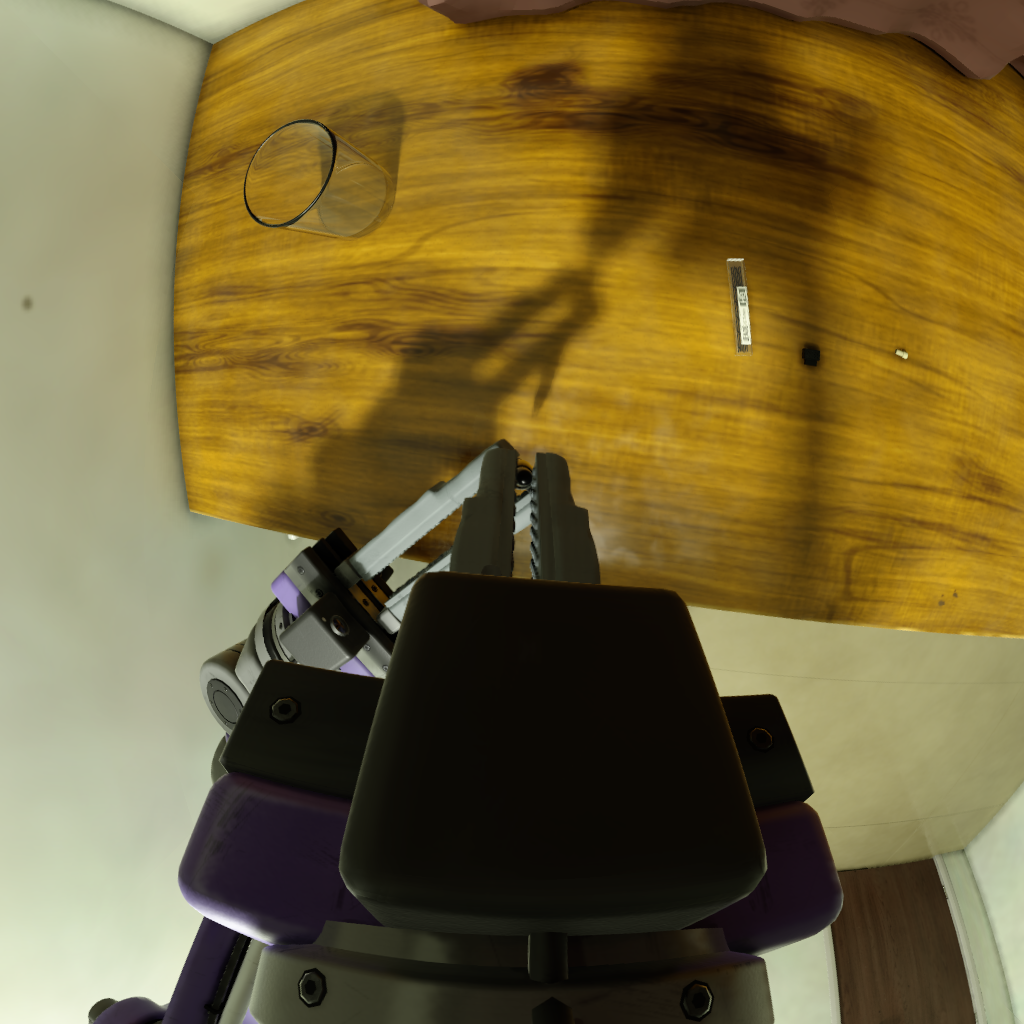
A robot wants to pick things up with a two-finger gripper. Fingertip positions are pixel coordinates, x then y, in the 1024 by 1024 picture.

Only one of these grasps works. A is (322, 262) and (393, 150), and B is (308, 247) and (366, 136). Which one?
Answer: B

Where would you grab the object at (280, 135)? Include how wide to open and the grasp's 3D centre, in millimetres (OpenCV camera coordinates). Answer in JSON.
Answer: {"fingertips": [[285, 238], [343, 128]], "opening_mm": 90, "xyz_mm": [-139, -230, 250]}

